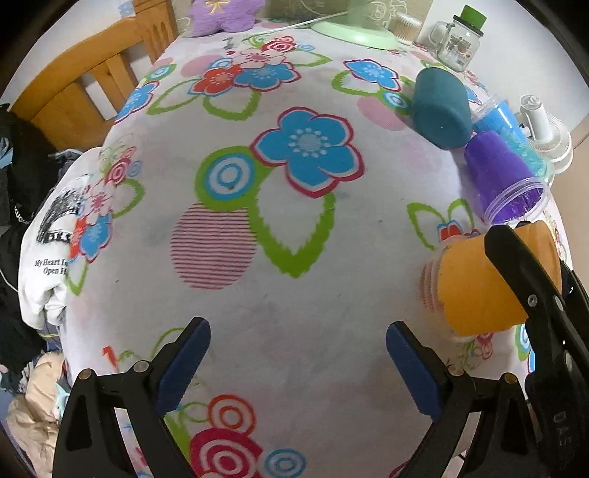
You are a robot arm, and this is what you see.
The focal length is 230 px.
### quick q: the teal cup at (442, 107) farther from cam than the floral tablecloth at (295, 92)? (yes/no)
no

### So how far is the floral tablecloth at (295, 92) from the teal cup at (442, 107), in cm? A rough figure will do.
14 cm

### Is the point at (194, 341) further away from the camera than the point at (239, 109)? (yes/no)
no

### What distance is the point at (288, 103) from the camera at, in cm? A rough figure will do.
18 cm

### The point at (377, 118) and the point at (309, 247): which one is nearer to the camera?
the point at (309, 247)

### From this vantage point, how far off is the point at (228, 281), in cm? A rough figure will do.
13 cm

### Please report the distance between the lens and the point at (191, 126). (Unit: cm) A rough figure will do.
16 cm

